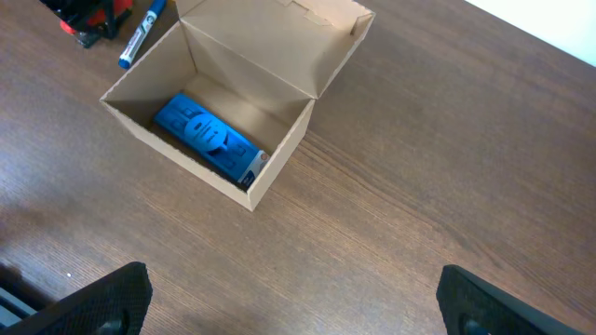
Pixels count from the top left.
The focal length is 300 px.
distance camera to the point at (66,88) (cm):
42.5
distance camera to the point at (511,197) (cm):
44.0
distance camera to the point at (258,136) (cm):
43.2
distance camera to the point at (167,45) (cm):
35.9
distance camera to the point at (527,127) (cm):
48.0
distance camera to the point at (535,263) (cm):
41.4
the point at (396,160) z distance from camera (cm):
44.1
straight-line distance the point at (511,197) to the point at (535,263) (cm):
9.4
